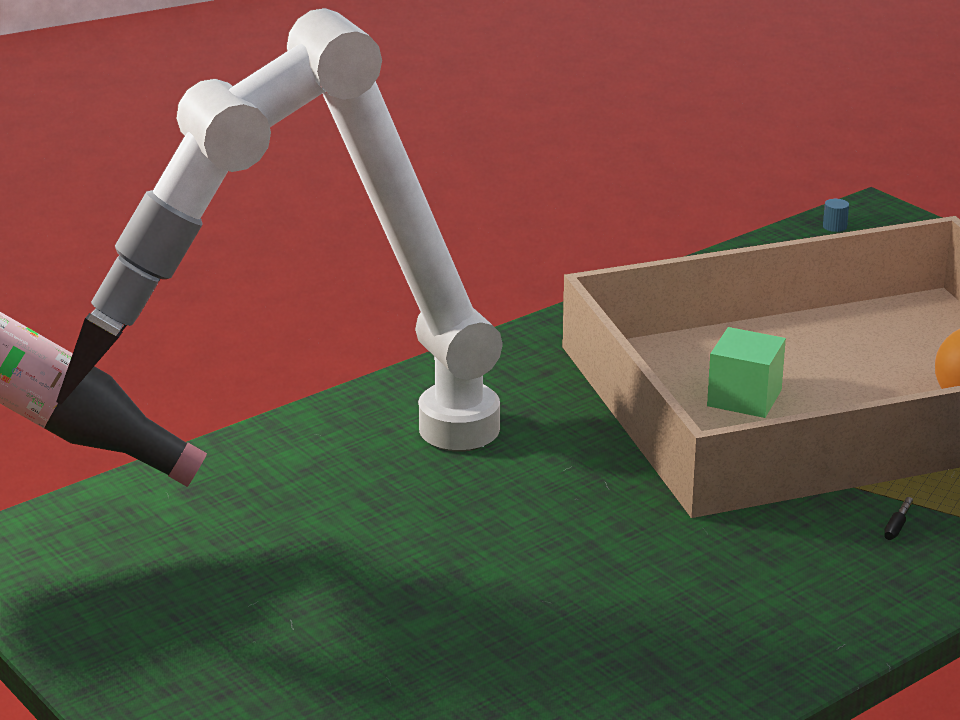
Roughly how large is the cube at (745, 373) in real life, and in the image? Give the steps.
Real size ≈ 7.3 cm
Opposite edges: (738, 412), (753, 332)
Apparent size = √((753 - 738)² + (412 - 332)²) = 81 px
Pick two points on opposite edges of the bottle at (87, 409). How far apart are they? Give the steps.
Real size ≈ 5.9 cm
Opposite edges: (69, 442), (108, 374)
Apparent size = √((108 - 69)² + (442 - 374)²) = 78 px
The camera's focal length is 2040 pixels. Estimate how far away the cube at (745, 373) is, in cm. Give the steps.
Distance = focal length · real size / apparent size = 2040 · 7.3 / 81 = 183.9 cm
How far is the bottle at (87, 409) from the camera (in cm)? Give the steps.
Distance = focal length · real size / apparent size = 2040 · 5.9 / 78 = 154.3 cm
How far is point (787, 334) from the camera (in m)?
1.898
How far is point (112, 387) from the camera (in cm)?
154.3
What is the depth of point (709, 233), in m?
3.549
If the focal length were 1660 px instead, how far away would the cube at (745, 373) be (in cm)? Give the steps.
Distance = focal length · real size / apparent size = 1660 · 7.3 / 81 = 149.6 cm
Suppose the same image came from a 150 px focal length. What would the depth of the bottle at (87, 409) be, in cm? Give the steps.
Distance = focal length · real size / apparent size = 150 · 5.9 / 78 = 11.3 cm
